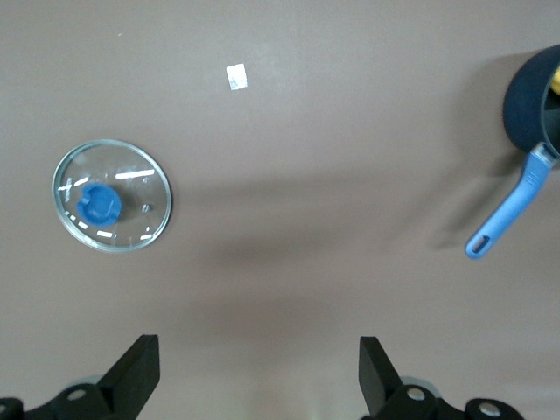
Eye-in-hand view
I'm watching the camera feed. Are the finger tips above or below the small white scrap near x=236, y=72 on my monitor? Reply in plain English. In the picture, the finger tips are below the small white scrap near x=236, y=72.
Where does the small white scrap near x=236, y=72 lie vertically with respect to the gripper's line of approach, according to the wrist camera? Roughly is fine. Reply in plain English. From the hand camera's perspective, the small white scrap near x=236, y=72 is offset from the gripper centerline by 23 cm up.
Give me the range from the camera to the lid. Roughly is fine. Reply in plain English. Judging by eye, the lid is 46 cm from the camera.
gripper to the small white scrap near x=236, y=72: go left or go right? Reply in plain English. In this image, the small white scrap near x=236, y=72 sits on the gripper's left.
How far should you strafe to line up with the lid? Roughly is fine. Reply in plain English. The left/right gap between the gripper fingers and the lid measures 22 cm left.
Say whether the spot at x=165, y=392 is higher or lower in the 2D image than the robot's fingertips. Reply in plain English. The spot at x=165, y=392 is lower in the 2D image.
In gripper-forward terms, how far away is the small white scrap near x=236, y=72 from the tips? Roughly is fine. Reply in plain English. The approach depth from the fingertips to the small white scrap near x=236, y=72 is about 32 cm.
